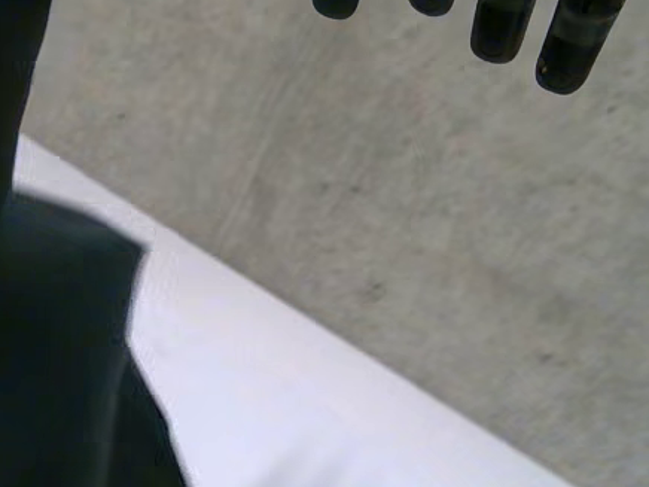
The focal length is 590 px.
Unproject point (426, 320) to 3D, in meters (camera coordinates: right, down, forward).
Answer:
(0.118, 0.090, 0.689)

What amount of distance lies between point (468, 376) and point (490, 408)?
4.4 centimetres

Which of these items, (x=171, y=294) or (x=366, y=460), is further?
(x=171, y=294)

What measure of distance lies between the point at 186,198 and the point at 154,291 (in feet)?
0.671

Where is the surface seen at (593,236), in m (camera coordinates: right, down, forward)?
(0.283, -0.008, 0.621)

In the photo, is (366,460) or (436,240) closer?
(366,460)

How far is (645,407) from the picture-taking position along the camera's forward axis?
2.037 ft

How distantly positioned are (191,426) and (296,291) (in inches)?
12.82

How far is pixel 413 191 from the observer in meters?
0.679

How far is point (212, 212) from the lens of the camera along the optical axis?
30.26 inches

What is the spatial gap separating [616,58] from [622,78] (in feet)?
0.068

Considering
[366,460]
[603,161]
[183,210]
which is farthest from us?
[183,210]

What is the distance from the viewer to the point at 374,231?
0.699 m

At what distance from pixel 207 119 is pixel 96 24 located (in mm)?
226

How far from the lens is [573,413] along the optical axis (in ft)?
2.117

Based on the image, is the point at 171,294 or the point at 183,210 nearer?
the point at 171,294

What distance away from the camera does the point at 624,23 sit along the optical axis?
589 millimetres

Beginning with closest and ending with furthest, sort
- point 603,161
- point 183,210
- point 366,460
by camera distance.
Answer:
point 366,460 → point 603,161 → point 183,210

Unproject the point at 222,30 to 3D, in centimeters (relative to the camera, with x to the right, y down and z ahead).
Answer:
(-13.1, -27.3, 74.0)

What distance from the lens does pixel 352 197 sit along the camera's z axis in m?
0.704

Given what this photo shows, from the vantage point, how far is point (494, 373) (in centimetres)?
66.9

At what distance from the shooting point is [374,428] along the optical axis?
551 millimetres

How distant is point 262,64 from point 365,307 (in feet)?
1.070
